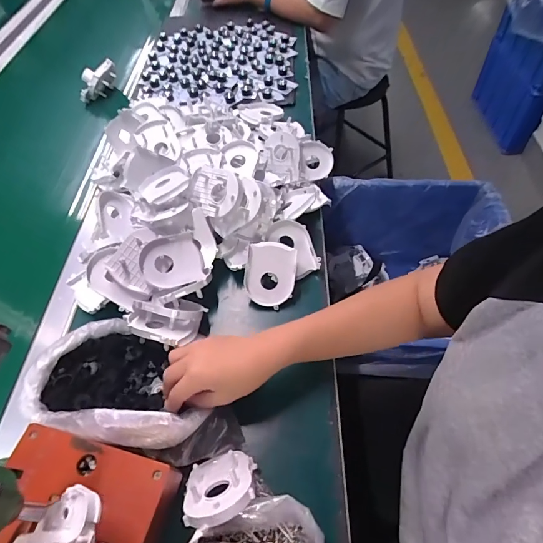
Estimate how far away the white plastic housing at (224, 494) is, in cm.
34.1
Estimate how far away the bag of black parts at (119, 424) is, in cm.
41.2
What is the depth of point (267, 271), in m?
0.489
